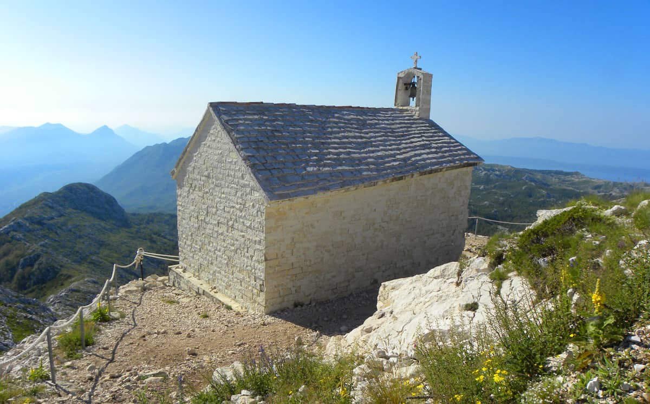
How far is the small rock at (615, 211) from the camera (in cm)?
659.0
